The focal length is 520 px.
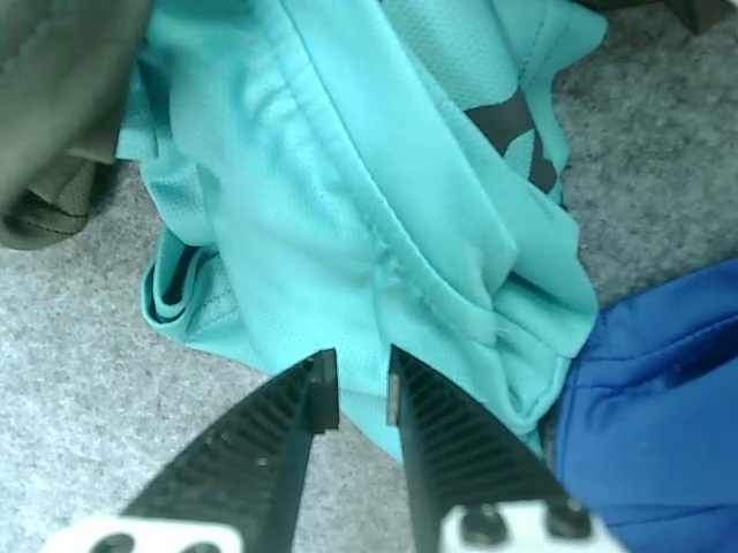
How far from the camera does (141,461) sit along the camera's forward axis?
0.193 metres

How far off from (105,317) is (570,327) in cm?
14.7

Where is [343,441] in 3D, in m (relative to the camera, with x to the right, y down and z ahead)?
(-0.009, 0.059, 0.187)

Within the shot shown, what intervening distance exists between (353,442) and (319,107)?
0.401ft

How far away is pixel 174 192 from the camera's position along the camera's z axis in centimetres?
14.2

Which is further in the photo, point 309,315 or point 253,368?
point 253,368

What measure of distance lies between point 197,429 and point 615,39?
183 millimetres

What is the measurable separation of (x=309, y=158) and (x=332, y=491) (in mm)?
131

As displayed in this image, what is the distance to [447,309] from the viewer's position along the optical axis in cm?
11.9

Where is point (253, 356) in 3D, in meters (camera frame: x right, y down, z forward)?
(-0.036, 0.025, 0.165)

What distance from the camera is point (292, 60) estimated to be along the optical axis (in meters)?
0.109

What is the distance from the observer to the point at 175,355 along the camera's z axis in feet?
0.589

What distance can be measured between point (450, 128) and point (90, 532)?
9.1 centimetres

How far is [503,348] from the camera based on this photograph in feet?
0.426

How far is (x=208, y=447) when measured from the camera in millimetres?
95

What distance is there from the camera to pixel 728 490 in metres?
0.165

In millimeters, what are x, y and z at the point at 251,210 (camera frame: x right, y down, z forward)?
(-26, -15, 118)

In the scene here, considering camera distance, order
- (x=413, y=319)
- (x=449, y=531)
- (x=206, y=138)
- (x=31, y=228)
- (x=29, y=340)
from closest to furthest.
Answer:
(x=449, y=531), (x=206, y=138), (x=413, y=319), (x=31, y=228), (x=29, y=340)

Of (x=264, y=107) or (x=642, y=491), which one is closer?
(x=264, y=107)

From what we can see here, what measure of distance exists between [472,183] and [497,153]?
18 mm

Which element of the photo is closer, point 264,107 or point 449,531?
point 449,531

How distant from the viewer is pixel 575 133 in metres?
0.153

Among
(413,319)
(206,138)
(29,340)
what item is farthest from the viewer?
(29,340)
